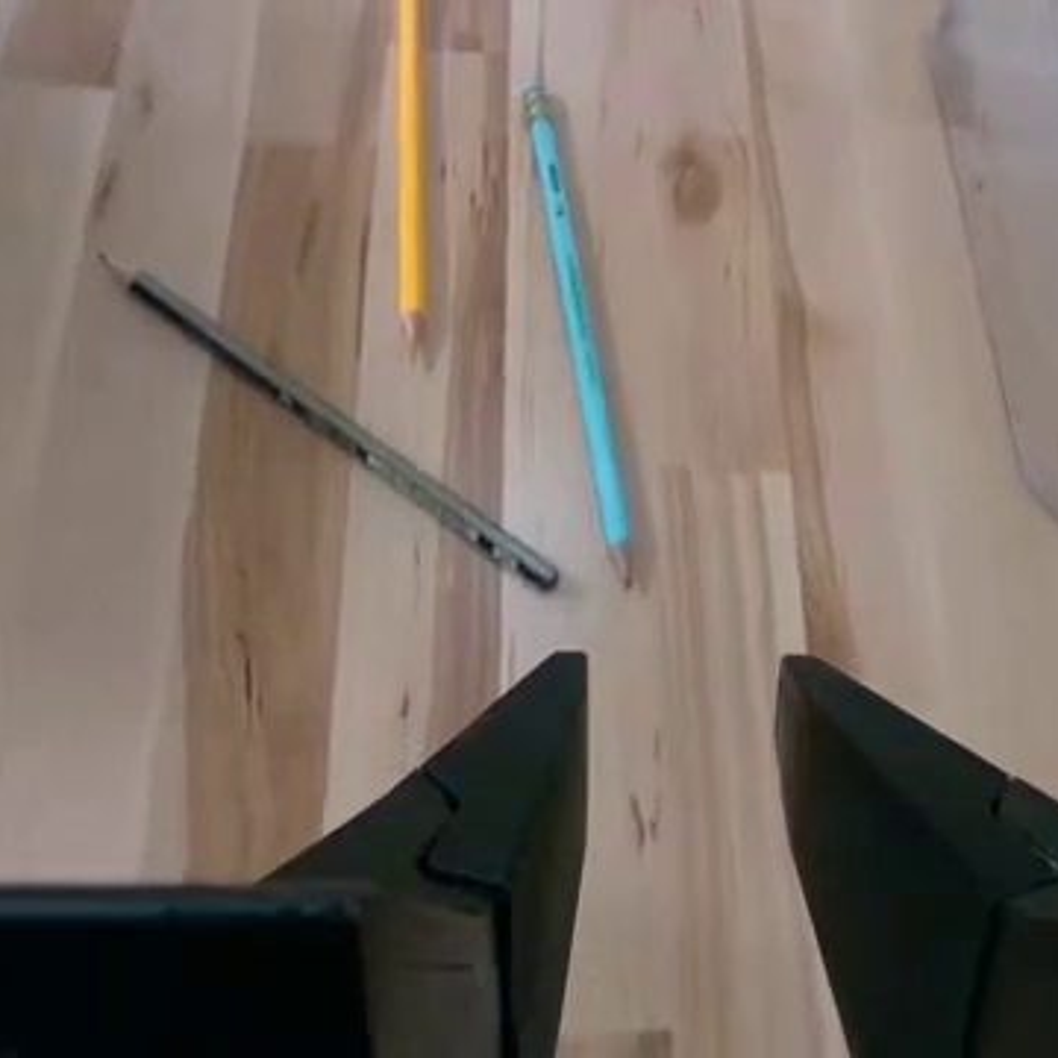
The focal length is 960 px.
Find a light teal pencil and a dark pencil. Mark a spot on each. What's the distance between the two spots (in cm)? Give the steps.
Light teal pencil: pixel (583, 339), depth ≈ 30.0 cm
Dark pencil: pixel (459, 515), depth ≈ 27.6 cm
Difference in the image plane ≈ 6.6 cm
Depth difference = 30.0 − 27.6 = 2.4 cm
Straight-line distance = √(difference in the image plane² + depth difference²) = √(6.6² + 2.4²) = 7.0 cm
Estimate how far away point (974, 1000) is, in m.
0.065
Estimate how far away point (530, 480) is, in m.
0.285
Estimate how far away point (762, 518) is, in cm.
29.0
